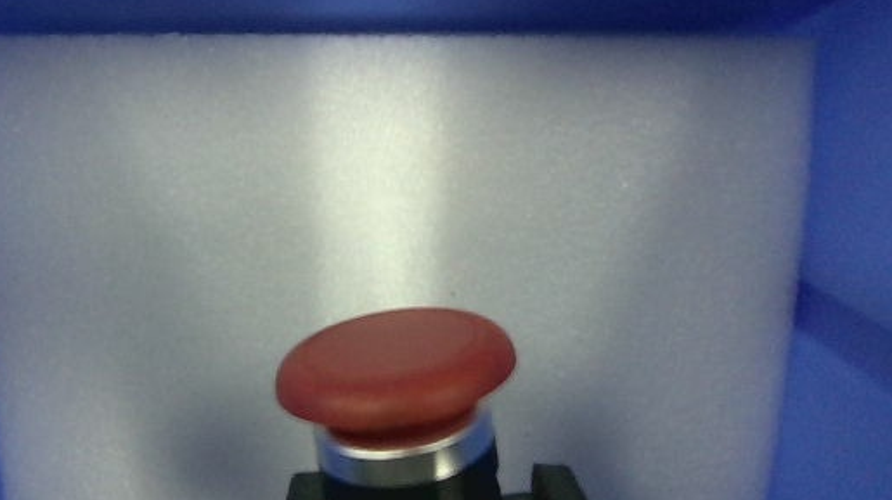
- the red button depth from viewpoint: 5 in.
